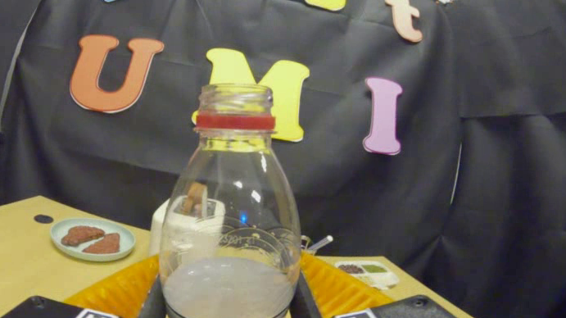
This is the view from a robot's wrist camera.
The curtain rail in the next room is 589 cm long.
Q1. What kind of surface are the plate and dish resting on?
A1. They are on a light wood-coloured tabletop.

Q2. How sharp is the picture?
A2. Slightly soft and grainy

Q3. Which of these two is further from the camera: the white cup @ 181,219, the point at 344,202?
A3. point at 344,202

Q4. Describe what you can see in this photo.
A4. A clear, open bottle with a red ring around its neck and some cloudy liquid inside stands up close, with orange ribbed gripper fingers on either side. Behind it are a pale plate with two brown pieces on it, a white container and a small white dish with dark and green contents. Colourful cut-out letters hang on a black backdrop.

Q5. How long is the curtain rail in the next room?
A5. 589 cm

